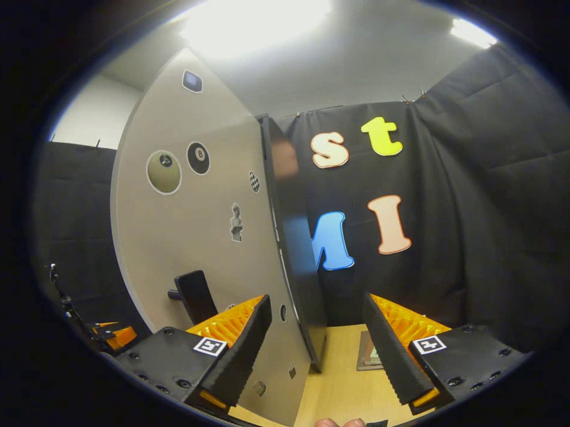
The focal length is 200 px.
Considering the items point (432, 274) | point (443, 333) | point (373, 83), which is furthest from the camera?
point (373, 83)

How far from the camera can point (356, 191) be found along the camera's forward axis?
2.716ft

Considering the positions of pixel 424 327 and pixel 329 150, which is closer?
pixel 424 327

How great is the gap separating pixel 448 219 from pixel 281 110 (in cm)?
120.0

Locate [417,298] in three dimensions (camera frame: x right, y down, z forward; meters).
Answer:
(0.620, 0.475, 0.668)

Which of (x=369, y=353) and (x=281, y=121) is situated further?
(x=281, y=121)

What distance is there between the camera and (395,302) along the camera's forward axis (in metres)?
0.706

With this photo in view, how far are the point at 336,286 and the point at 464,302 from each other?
0.658m

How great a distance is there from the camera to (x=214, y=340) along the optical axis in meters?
0.069

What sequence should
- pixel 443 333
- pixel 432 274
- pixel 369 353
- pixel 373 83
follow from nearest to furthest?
pixel 443 333 → pixel 369 353 → pixel 432 274 → pixel 373 83

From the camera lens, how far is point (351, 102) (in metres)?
0.944

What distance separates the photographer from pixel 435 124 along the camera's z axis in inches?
24.50

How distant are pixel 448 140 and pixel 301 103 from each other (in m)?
0.911

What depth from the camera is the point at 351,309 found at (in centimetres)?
77.4

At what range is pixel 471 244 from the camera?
0.472m

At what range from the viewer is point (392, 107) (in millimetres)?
828

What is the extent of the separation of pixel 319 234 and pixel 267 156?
0.520m

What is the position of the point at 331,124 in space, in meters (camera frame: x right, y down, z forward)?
(0.237, -0.560, 0.924)

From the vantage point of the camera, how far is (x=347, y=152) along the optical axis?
86.9cm

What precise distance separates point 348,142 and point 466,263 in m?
0.871

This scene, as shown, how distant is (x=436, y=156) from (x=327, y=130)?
1.946ft

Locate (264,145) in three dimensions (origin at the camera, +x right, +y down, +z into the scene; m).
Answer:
(-0.056, -0.192, 0.450)

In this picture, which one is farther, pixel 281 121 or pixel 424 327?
pixel 281 121
